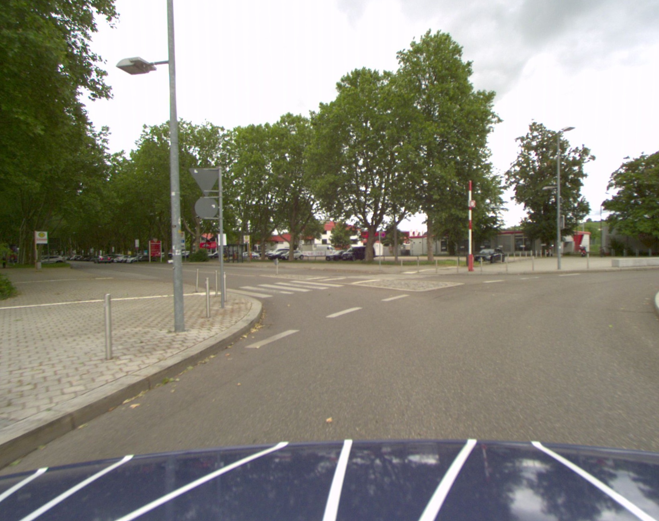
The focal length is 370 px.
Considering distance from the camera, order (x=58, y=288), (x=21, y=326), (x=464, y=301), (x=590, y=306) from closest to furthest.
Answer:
(x=21, y=326)
(x=590, y=306)
(x=464, y=301)
(x=58, y=288)

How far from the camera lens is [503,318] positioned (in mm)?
8852

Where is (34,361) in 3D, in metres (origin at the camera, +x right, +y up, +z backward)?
(-4.43, -1.53, -5.82)

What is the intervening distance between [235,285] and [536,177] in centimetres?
3886

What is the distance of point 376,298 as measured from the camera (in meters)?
13.0

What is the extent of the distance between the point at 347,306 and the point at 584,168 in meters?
44.1

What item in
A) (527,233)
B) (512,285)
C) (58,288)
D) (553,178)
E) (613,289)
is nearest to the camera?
(613,289)

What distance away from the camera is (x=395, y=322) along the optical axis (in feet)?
29.3

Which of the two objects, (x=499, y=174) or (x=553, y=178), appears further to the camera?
(x=499, y=174)

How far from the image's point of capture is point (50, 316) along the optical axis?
33.3ft

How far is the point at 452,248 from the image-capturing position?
54.7 meters

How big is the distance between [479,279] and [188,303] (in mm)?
14925

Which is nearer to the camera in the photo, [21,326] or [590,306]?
[21,326]

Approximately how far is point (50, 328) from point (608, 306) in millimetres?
13938

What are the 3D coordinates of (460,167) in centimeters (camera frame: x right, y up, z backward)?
(1090, 762, -2940)

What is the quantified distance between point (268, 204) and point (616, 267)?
4404cm

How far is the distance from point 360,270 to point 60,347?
77.2 feet

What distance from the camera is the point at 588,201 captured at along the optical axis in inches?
1626

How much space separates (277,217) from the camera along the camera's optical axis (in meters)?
48.3

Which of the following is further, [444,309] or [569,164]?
[569,164]

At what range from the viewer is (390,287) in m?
15.9

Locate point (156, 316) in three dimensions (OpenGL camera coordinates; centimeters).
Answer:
(-436, -142, -960)

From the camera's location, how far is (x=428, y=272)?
26195 millimetres
